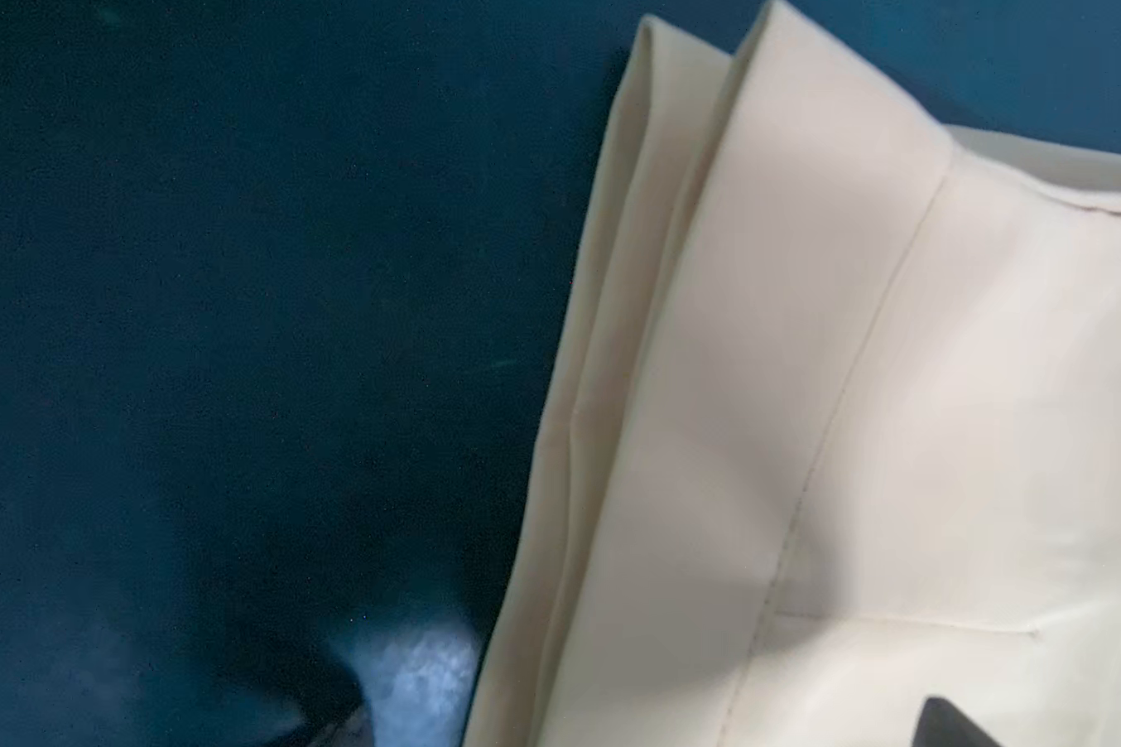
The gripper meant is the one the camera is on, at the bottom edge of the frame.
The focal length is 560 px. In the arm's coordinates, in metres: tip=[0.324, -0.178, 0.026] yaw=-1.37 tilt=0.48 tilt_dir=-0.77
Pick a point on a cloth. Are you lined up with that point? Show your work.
Cloth: pixel (993, 419)
Spot straight below the gripper: (596, 670)
Offset right in the image ≈ 0.093 m
Offset up in the image ≈ 0.043 m
Image right, in the arm's axes = (cos(yaw), sin(yaw)) = (cos(-1.37), sin(-1.37)) = (0.199, -0.980)
Image up, in the arm's axes = (-sin(yaw), cos(yaw)) = (0.980, 0.199)
Move = offset right · image right + offset up · image up = 0.093 · (0.199, -0.980) + 0.043 · (0.980, 0.199) = (0.061, -0.083) m
New position = tip + move = (0.324, -0.178) + (0.061, -0.083) = (0.385, -0.261) m
Distance to move = √(0.061² + (-0.083)²) = 0.103 m
Lined up (within 0.02 m)? 0.103 ≥ 0.02, so no
